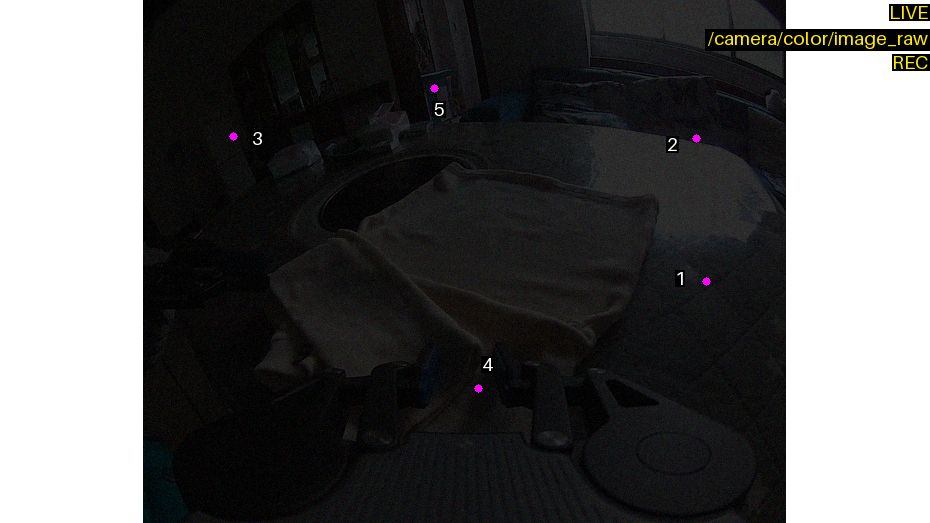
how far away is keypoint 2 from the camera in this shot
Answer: ~123.1 centimeters
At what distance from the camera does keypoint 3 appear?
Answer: ~279.5 centimeters
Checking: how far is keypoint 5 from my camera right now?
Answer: ~294.0 centimeters
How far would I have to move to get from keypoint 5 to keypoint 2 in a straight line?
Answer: ~278.3 centimeters
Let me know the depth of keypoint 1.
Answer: ~18.8 centimeters
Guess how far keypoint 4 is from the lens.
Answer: ~14.5 centimeters
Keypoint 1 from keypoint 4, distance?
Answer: ~20.6 centimeters
